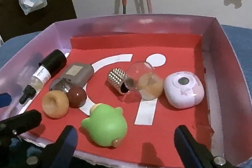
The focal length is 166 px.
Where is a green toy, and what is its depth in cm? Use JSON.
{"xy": [104, 125], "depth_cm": 15.2}
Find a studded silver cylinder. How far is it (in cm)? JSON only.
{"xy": [118, 79], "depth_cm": 21.2}
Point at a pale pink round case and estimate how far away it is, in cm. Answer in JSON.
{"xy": [184, 89], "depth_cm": 17.5}
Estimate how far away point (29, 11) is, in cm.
87.6
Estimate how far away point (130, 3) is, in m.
1.26
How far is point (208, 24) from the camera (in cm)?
23.0
